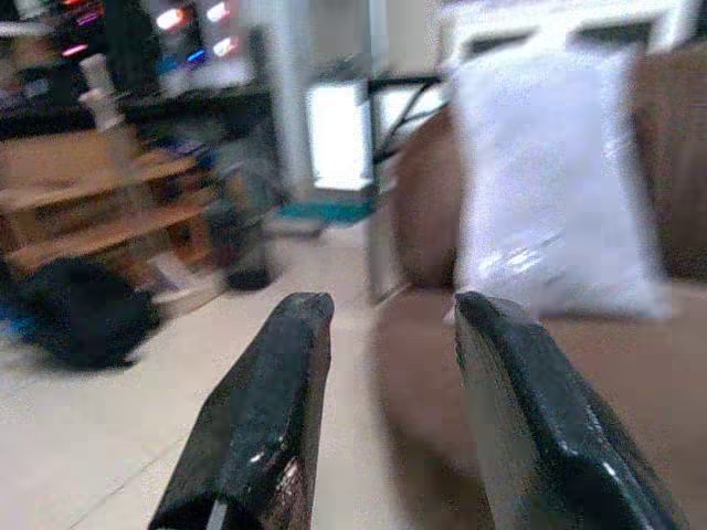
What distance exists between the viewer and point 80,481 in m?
0.92

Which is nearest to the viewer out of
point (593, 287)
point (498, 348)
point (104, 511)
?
point (498, 348)

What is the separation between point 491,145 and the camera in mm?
653

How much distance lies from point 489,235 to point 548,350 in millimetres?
573

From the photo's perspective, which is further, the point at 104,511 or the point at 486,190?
the point at 104,511

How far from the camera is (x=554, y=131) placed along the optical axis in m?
0.62

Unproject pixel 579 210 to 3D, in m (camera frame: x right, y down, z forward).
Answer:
(0.293, -0.070, 0.591)

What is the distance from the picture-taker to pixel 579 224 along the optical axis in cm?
58.7

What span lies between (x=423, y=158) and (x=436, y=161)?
0.081 feet

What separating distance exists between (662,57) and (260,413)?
998 mm

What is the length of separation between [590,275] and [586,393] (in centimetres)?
58.2

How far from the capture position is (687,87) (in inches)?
29.96

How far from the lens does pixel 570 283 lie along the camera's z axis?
0.58 m

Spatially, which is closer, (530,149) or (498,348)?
(498,348)

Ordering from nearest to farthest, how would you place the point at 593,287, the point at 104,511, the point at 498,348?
the point at 498,348, the point at 593,287, the point at 104,511

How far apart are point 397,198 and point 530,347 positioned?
0.71 metres

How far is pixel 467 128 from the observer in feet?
2.26

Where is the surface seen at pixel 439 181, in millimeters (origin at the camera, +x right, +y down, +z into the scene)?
(134, -133, 734)

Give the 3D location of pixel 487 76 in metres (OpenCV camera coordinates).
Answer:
(0.195, -0.279, 0.670)

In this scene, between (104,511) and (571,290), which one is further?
(104,511)

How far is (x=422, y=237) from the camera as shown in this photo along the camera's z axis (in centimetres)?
74.8

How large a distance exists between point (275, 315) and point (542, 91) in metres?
0.66

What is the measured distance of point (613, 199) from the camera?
0.60 meters
